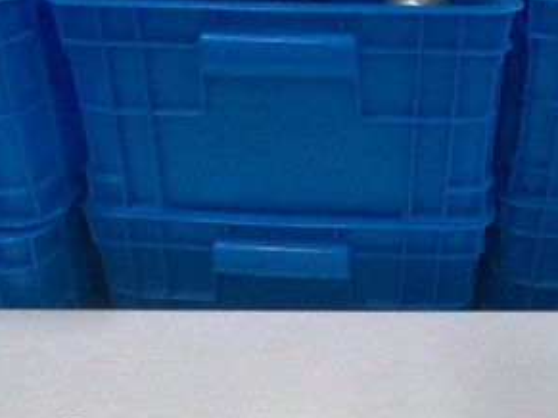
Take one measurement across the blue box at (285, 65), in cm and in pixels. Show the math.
Physical size ≈ 29.1 cm
Edges: (72, 62), (500, 70)
Size in the image = sqrt((500 - 72)^2 + (70 - 62)^2) = 428 px
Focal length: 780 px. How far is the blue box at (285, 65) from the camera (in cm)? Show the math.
Depth = focal length * physical size / size in the image = 780 * 29.1 / 428 = 53.0 cm
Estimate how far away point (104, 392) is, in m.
0.49
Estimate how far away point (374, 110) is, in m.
0.54
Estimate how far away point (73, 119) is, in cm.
57.6
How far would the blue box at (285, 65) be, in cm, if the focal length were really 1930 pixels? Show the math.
Depth = focal length * physical size / size in the image = 1930 * 29.1 / 428 = 131.2 cm
